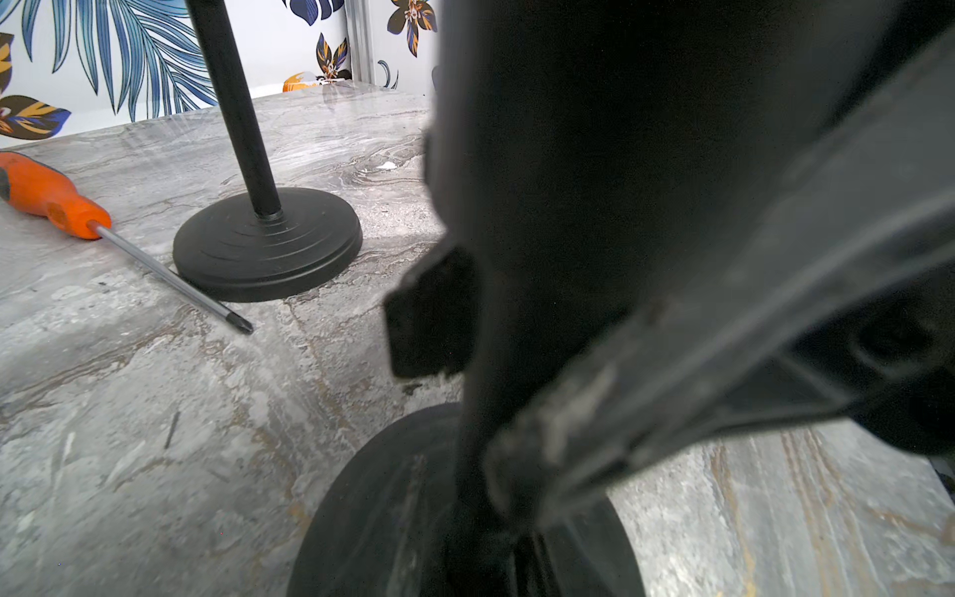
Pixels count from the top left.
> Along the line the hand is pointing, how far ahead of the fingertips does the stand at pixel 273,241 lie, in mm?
136 millimeters
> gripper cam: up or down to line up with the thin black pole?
up
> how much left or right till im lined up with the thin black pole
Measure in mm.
left by 129 millimeters
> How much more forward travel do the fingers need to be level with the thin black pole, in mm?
145 millimeters
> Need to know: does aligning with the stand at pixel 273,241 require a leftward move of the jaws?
yes
